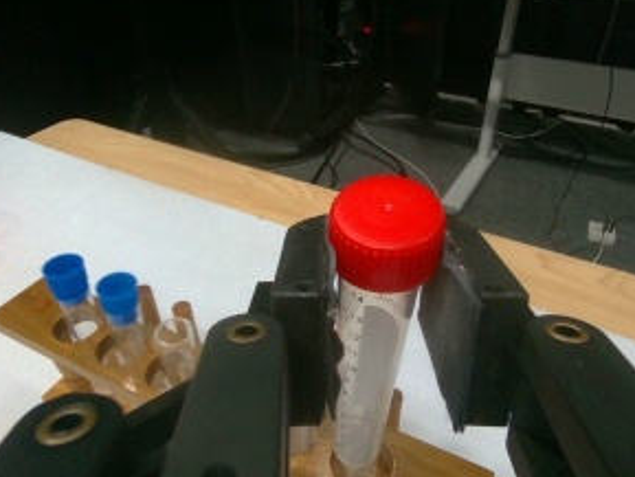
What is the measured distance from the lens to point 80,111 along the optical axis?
1452mm

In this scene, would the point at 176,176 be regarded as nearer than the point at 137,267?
No

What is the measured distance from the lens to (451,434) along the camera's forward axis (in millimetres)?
271

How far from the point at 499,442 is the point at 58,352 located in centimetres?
23.3

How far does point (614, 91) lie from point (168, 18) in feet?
4.572

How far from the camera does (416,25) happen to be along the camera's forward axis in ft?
5.449

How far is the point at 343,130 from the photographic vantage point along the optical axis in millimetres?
1915

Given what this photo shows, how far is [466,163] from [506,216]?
341 millimetres

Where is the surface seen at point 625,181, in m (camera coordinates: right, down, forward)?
(1.049, -0.195, 1.586)

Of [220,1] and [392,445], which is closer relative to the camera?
[392,445]

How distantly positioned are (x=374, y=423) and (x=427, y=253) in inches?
2.48

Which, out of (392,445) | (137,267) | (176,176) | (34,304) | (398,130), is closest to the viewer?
(392,445)

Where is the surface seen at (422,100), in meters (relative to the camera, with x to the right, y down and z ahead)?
(0.377, -0.494, 1.684)

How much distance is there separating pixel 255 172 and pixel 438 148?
141.1 centimetres

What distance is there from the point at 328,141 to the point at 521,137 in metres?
0.744

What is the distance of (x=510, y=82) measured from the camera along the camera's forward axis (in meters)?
1.534

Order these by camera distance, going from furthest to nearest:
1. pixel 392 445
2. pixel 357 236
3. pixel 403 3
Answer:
pixel 403 3
pixel 392 445
pixel 357 236

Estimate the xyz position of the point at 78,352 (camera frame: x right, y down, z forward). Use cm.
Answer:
(-10.9, 5.2, 22.0)

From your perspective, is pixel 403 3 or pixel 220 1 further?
pixel 403 3

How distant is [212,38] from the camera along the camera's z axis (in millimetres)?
1525

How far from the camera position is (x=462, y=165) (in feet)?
5.605

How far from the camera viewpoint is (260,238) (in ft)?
1.370

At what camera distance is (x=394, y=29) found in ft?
6.357
